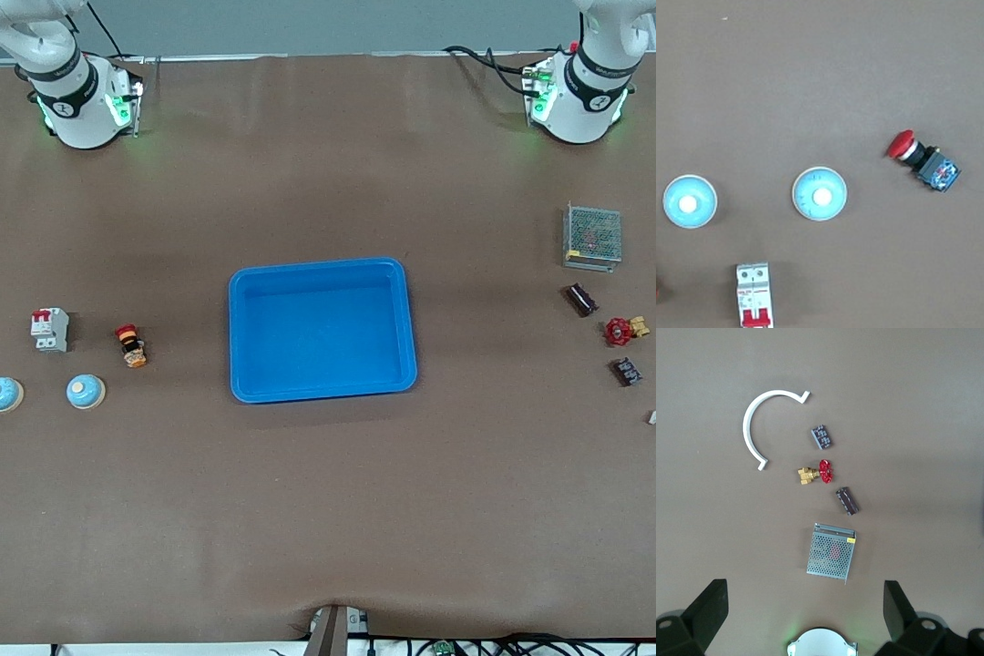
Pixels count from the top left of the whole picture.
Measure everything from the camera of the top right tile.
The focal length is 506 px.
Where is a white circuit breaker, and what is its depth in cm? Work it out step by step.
Position in the image: (755, 297)
Edges: (736, 300), (770, 297)
Apparent size = √((770 − 736)² + (300 − 297)²) = 34 px
Actual size ≈ 3.8 cm
Distance from the camera = focal length × actual size ÷ apparent size = 506 × 3.8 ÷ 34 = 56.6 cm
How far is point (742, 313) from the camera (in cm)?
56.0
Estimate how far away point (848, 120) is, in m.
0.597
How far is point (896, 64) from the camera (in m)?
0.588
